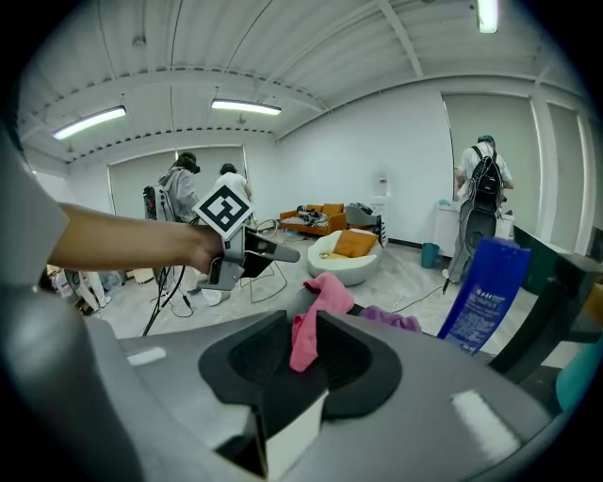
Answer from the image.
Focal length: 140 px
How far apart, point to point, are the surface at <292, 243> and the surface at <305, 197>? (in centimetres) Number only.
143.0
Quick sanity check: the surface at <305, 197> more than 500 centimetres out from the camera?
No.
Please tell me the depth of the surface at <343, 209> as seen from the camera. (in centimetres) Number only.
295.1
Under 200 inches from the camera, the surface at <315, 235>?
Yes.
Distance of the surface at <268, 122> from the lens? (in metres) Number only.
3.015
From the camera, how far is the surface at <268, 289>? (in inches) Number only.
65.3
